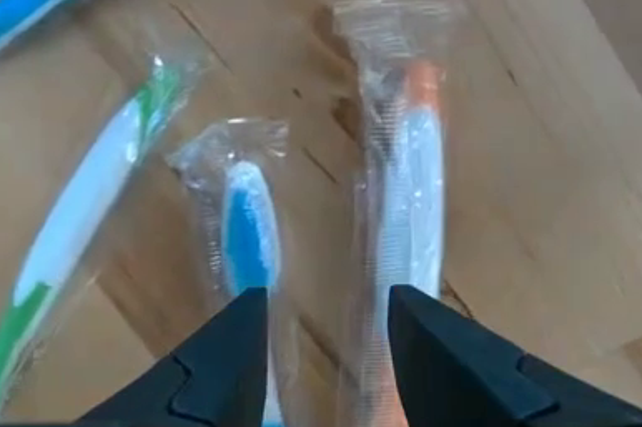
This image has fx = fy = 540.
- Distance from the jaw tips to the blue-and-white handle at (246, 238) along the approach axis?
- Roughly 2.1 cm.
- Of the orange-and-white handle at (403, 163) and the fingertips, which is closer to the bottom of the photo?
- The fingertips are closer to the bottom edge than the orange-and-white handle at (403, 163).
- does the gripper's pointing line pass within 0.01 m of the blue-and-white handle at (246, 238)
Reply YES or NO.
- NO
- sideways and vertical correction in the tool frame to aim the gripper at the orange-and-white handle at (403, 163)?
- It's 1.5 cm right and 2.4 cm up in the gripper's frame.
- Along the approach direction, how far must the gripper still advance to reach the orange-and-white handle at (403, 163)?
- Approximately 1.9 cm.
